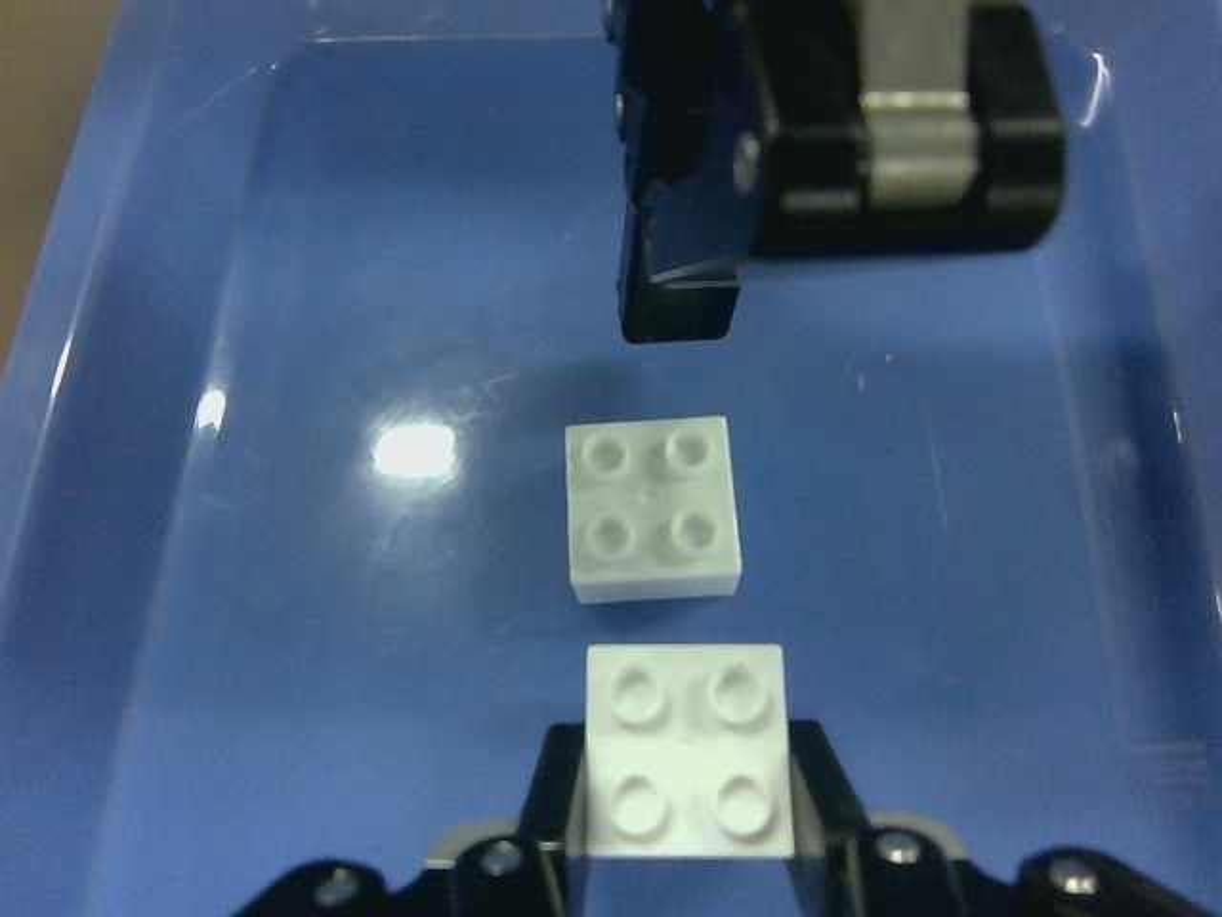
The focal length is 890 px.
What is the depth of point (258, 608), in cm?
18.6
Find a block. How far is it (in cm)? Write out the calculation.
Pixel: (684, 721)
Endpoints: (690, 646), (690, 856)
Size in pixels = 856 - 646 = 210 px
Physical size: about 3.2 cm
Depth = focal length * physical size / size in pixels = 890 * 3.2 / 210 = 13.6 cm
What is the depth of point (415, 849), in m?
0.168
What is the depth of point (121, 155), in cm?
19.5
